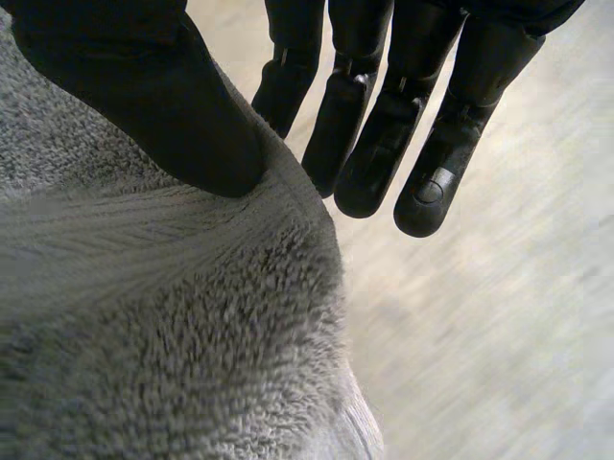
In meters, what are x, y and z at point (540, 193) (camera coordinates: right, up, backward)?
(0.392, 0.056, -0.620)

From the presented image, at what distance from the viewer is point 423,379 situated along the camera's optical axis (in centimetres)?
48.5

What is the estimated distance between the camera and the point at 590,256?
585 mm

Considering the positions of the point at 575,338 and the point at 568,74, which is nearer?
the point at 575,338

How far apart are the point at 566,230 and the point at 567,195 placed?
6.5 cm

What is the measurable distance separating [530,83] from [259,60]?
0.51m

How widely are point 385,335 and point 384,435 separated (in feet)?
0.39

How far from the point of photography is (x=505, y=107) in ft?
2.24

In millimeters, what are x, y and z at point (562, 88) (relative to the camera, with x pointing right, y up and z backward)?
(498, 266, -719)

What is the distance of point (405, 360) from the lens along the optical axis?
491mm

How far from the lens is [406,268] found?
1.782ft

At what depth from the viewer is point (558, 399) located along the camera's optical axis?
1.624ft

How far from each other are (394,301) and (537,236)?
26.6 centimetres

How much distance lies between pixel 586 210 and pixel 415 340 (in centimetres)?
38.0

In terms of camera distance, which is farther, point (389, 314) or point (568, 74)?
point (568, 74)

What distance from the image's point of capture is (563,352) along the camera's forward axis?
52.0 cm

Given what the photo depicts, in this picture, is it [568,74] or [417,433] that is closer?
[417,433]

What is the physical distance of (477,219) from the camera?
1.934 ft

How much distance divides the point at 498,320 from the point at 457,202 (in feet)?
0.61

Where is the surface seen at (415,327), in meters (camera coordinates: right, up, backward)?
(0.152, -0.136, -0.511)

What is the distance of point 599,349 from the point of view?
1.730ft
